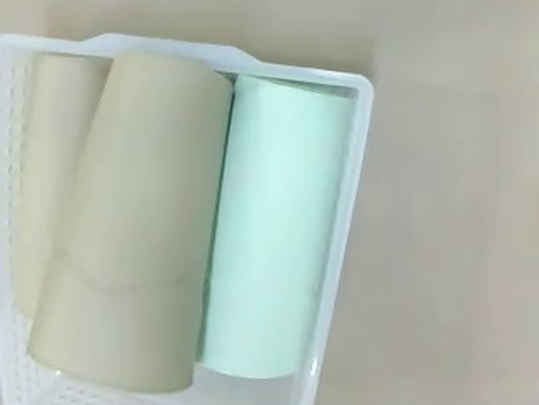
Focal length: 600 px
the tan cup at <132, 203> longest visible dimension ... 15.6 centimeters
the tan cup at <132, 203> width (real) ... 7.4 centimeters
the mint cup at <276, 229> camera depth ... 30.0 centimeters
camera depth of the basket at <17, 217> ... 34.4 centimeters
